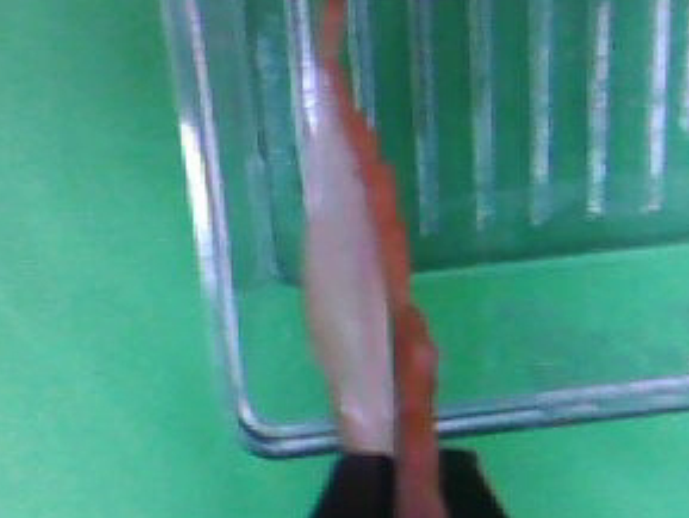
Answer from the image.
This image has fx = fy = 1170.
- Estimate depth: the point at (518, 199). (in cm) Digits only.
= 22.8
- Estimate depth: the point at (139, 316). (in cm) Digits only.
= 23.4
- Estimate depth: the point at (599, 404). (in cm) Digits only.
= 19.3
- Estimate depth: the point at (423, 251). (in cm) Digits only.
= 23.1
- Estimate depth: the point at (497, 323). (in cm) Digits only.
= 24.0
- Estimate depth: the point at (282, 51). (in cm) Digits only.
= 21.3
